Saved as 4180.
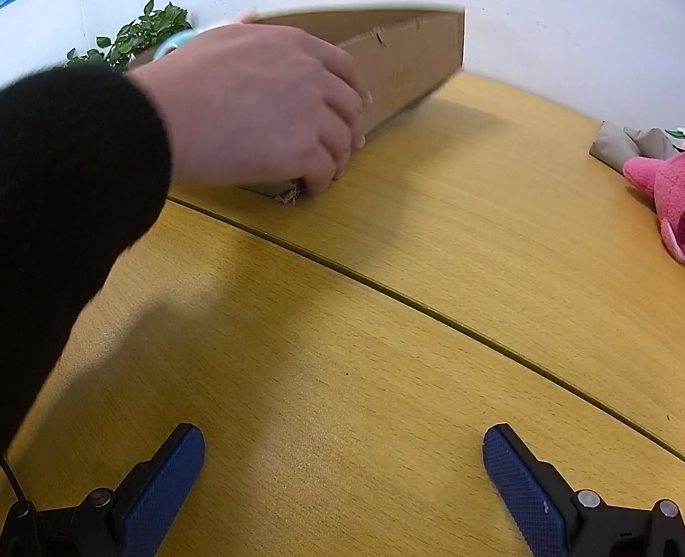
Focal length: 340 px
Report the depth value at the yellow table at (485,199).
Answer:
Approximately 0.219 meters.
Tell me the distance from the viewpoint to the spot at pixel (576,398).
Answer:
The camera is 0.113 meters from the spot at pixel (576,398).
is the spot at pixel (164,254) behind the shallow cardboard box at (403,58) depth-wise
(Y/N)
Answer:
N
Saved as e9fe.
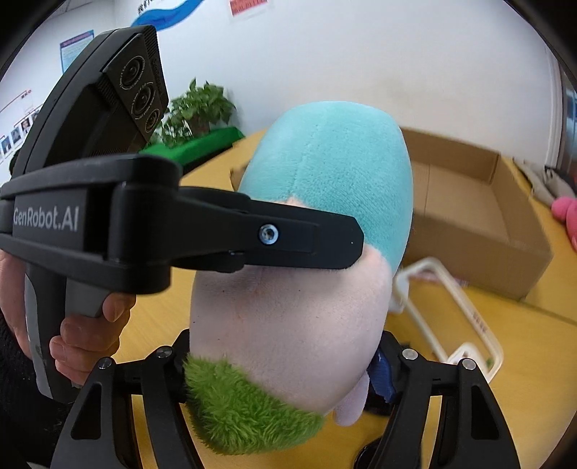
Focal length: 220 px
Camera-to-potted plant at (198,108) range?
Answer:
Estimated at 0.927 meters.
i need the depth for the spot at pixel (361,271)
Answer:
Depth: 0.079 meters.
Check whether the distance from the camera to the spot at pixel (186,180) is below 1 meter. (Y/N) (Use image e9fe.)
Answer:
Y
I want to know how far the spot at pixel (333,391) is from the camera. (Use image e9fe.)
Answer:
Somewhere near 0.073 meters.
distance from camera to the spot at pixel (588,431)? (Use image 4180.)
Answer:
Looks like 0.102 meters.
